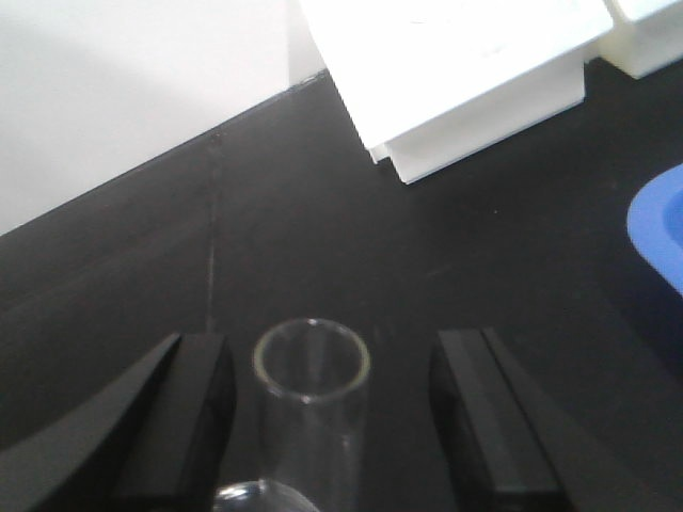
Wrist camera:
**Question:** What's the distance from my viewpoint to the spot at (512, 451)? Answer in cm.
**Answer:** 7.8

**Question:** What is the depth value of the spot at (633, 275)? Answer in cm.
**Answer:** 24.2

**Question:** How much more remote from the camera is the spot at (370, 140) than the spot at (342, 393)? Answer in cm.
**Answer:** 12.7

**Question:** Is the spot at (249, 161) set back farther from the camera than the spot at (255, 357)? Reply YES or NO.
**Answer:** YES.

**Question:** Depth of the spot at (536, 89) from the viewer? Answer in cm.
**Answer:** 32.9

